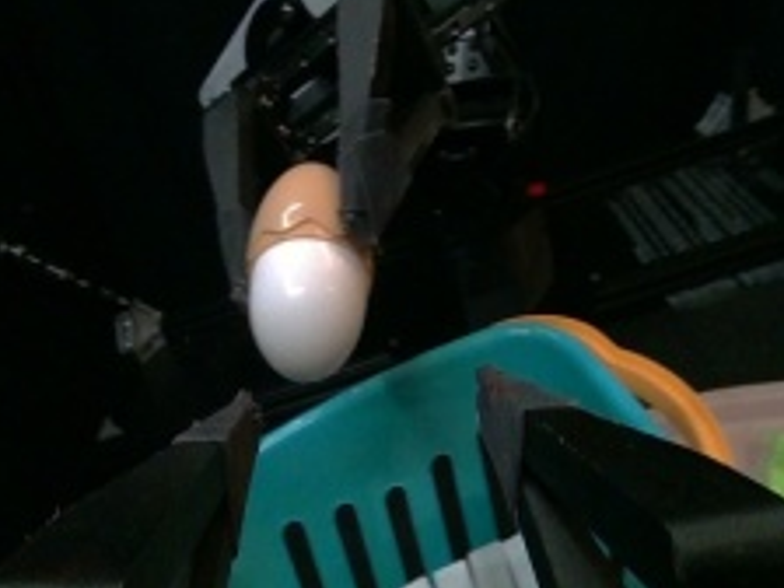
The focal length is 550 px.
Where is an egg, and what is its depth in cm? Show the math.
Pixel: (309, 281)
Edges: (250, 271), (369, 271)
Apparent size = 369 - 250 = 119 px
Physical size: about 4.0 cm
Depth = focal length * physical size / apparent size = 550 * 4.0 / 119 = 18.5 cm
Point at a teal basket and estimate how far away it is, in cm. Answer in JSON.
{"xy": [383, 484], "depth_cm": 34.6}
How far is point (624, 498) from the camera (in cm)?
8.3
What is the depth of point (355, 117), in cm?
18.9
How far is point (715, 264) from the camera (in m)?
0.508
